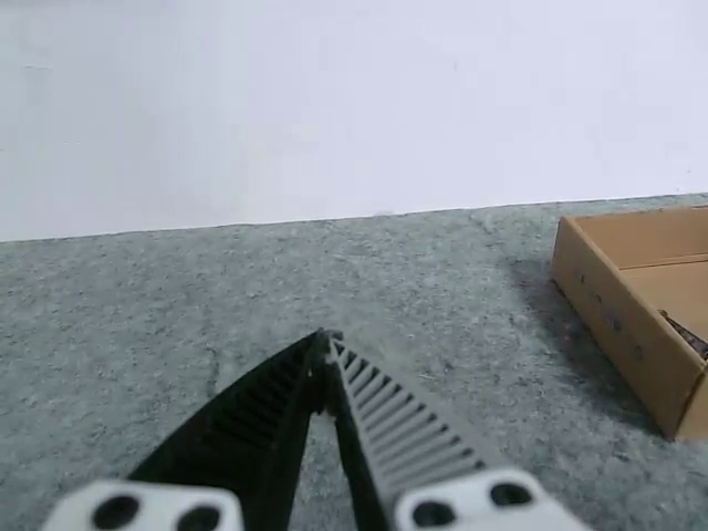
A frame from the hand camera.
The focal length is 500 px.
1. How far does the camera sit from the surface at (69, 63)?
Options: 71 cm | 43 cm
43 cm
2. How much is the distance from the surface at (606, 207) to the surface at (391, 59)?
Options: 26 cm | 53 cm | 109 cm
26 cm
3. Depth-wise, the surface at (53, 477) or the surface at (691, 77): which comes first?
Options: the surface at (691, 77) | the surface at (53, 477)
the surface at (53, 477)
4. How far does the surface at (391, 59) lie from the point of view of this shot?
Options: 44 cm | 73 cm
44 cm
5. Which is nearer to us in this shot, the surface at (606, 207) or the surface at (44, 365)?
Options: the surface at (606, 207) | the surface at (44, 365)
the surface at (44, 365)
